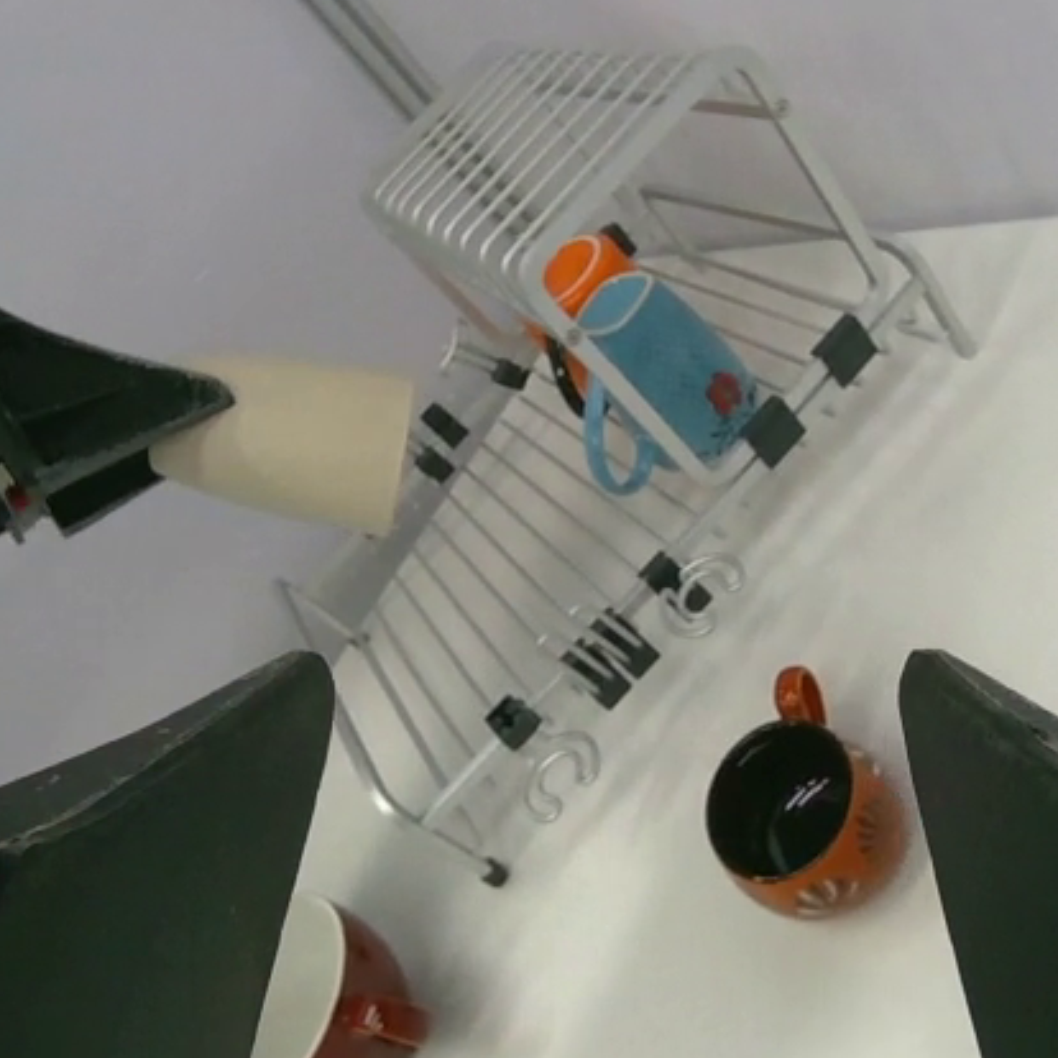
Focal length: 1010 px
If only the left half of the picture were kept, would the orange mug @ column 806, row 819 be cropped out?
yes
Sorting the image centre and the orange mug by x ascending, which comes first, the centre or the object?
the centre
